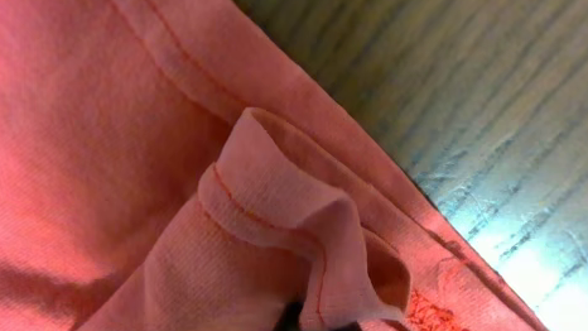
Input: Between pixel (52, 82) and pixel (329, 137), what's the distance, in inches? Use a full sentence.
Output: The distance from pixel (52, 82) to pixel (329, 137) is 2.3 in.
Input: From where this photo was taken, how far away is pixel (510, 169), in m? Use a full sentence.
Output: Along the camera's viewing axis, pixel (510, 169) is 0.085 m out.
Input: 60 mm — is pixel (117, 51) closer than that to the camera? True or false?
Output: False.
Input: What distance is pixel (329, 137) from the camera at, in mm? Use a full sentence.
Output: Pixel (329, 137) has a depth from the camera of 86 mm.
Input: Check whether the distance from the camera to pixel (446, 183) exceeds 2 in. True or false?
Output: True.
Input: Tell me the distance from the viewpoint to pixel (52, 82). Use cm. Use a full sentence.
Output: Pixel (52, 82) is at a depth of 8.9 cm.
